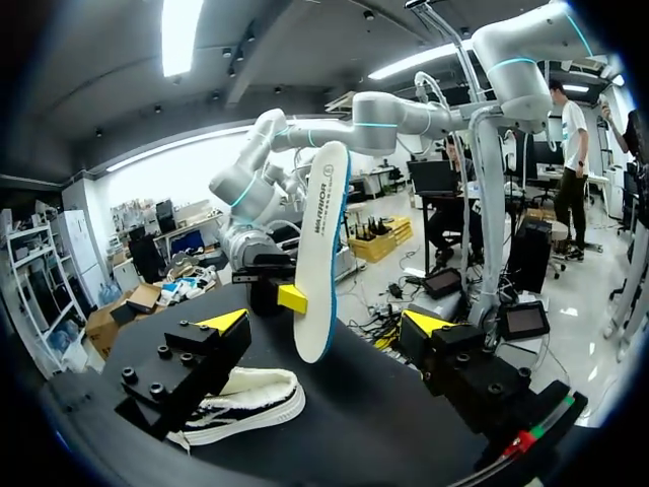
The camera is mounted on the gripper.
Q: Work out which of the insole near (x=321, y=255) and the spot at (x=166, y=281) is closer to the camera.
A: the insole near (x=321, y=255)
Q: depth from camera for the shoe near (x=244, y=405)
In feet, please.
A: 0.6 ft
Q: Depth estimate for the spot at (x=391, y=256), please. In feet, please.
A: 7.9 ft
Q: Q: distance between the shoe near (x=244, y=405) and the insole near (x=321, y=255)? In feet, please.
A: 0.7 ft
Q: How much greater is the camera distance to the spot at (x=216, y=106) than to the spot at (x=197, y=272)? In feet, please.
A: 7.0 ft
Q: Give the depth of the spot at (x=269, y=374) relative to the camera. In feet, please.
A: 0.9 ft
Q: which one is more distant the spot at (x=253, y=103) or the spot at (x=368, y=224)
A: the spot at (x=253, y=103)
